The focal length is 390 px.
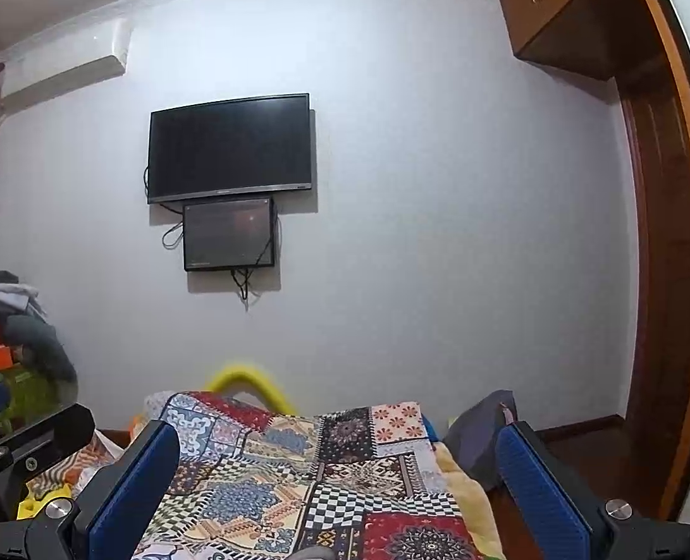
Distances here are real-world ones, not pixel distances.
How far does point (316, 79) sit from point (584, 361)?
194.5cm

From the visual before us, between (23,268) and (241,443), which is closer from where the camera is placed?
(241,443)

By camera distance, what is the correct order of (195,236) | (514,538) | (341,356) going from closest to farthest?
1. (514,538)
2. (195,236)
3. (341,356)

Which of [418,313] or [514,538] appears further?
[418,313]

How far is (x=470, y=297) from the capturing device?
171.1 centimetres

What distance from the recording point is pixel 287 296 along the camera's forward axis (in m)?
1.660

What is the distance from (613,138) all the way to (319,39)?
5.476ft

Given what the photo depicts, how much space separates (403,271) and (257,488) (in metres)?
1.238

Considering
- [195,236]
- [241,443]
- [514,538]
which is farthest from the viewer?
[195,236]

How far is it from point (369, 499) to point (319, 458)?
0.309 m

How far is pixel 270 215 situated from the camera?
5.168ft

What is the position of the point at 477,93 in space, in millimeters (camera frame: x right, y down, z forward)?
(645, -921, 1683)

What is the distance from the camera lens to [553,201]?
1.726 meters

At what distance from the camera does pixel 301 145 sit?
1.578 m

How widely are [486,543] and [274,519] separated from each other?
0.321 m

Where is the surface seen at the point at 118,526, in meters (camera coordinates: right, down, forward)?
(-0.056, 0.059, 0.070)

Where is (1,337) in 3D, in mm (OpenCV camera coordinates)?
(-1516, 209, 1217)

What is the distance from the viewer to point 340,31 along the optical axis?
5.356 ft

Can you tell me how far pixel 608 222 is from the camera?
1754 millimetres

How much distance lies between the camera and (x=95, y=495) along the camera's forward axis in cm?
7.1

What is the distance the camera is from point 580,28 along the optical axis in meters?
1.255

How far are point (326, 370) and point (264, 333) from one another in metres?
0.316

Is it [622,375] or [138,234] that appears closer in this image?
[138,234]
